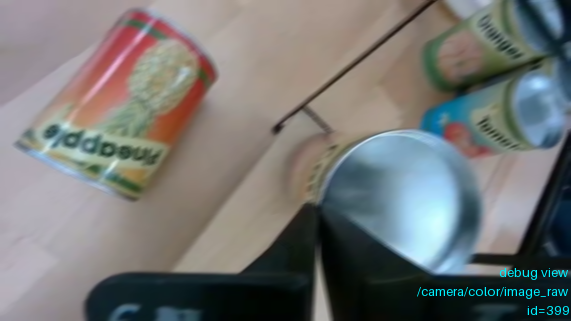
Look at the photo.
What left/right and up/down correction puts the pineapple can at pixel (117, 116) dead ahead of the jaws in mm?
Shift it 100 millimetres to the left and 27 millimetres up.
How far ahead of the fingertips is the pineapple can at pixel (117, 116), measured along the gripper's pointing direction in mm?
53 millimetres from the fingertips.
